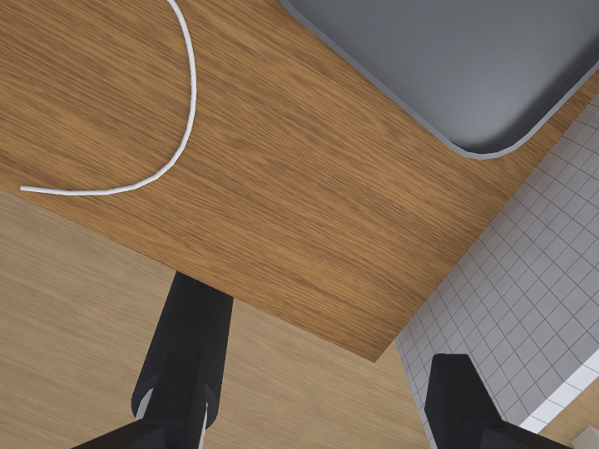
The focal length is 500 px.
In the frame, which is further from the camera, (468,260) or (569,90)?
(468,260)

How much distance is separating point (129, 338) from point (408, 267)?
108.2cm

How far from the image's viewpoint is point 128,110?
0.405m

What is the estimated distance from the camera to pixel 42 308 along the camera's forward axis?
130.7cm

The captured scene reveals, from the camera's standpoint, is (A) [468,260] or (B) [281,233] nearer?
(B) [281,233]

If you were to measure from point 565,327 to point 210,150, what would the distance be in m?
0.326

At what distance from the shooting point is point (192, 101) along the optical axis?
0.400 meters

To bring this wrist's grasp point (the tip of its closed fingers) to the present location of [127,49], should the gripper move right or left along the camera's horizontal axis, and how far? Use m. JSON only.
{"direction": "left", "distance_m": 0.138}

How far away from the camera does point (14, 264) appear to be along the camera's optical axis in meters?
1.249

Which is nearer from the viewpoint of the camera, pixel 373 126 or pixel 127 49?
pixel 127 49

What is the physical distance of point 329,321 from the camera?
1.646 ft

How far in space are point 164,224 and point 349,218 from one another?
16.7 centimetres

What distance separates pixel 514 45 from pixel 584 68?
0.059 m

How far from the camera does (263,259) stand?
0.468 m

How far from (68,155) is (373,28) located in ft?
0.885

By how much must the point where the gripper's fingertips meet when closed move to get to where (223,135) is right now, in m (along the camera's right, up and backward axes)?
(-0.069, 0.120, -0.272)

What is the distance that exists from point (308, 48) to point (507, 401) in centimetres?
33.4

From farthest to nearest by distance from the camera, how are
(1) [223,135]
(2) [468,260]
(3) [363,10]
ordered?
(2) [468,260], (1) [223,135], (3) [363,10]

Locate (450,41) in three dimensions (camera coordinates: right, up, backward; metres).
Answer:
(0.118, 0.143, -0.390)

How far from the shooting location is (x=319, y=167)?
1.418 feet

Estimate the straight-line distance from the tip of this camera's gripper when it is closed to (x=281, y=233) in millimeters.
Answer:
316

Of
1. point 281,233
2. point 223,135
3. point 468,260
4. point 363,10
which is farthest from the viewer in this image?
point 468,260

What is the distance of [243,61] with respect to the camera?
1.287ft

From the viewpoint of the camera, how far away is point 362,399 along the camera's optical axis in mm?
1489

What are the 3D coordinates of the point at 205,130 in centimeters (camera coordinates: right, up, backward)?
(-7.8, 7.8, -41.4)

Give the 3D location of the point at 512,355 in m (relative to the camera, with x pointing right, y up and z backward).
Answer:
(0.187, -0.116, -0.440)
